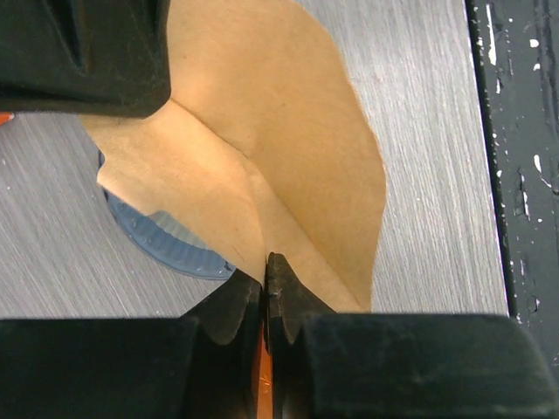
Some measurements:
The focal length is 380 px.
Q1. Report the depth value at the brown paper coffee filter. I need it in inches. Roughly is fine.
A1. Approx. 6in

